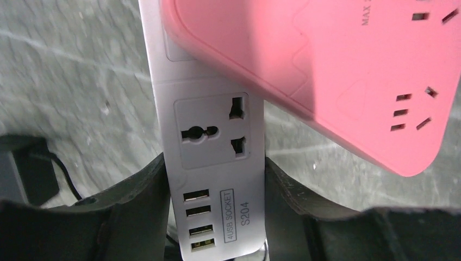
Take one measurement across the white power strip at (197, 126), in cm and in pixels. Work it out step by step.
Actual size ≈ 4.6 cm
Edges: (161, 133), (263, 116)
Size in pixels = √((263 - 161)² + (133 - 116)²) = 103 px
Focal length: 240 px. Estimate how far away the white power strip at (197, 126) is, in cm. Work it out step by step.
Distance = focal length × actual size / size in pixels = 240 × 4.6 / 103 = 10.7 cm
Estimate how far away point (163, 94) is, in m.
0.10
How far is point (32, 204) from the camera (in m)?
0.17
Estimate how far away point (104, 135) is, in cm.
16.1
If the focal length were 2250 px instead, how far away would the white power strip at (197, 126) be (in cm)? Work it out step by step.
Distance = focal length × actual size / size in pixels = 2250 × 4.6 / 103 = 100.5 cm
